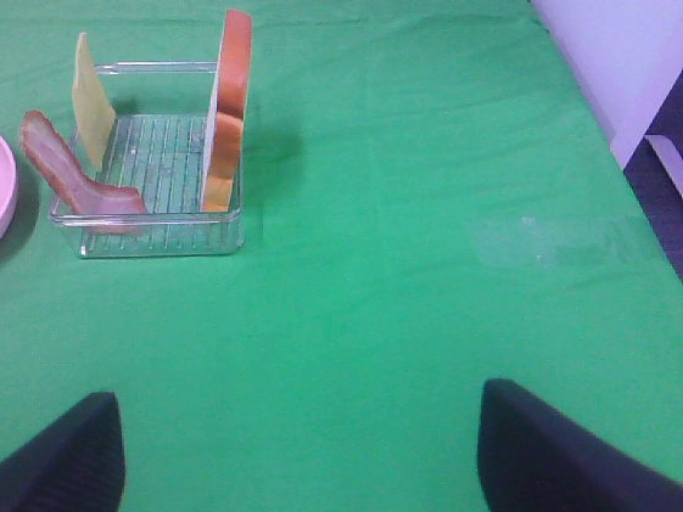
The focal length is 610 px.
Query: Relative to the gripper, how far over to the left or right is the bacon strip at 89,197? In metres, please.
Result: left: 0.149 m
Query: How much approach distance remains between the fingertips and the bacon strip at 89,197? In metres, please.
Result: 0.361 m
